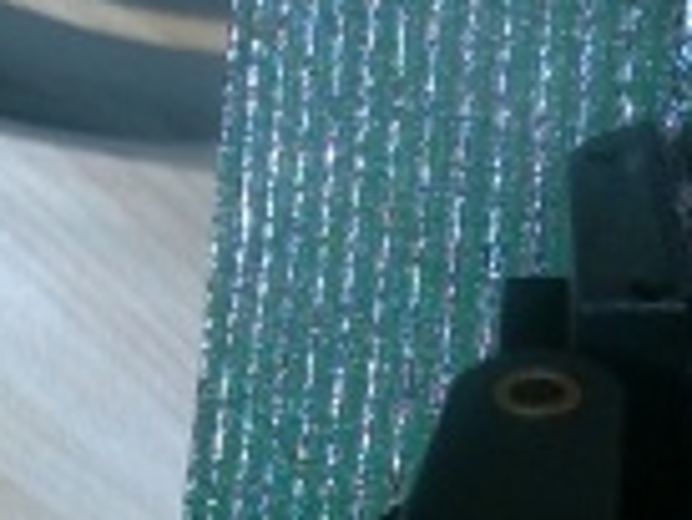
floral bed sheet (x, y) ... No floral bed sheet in this image
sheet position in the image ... <497, 17>
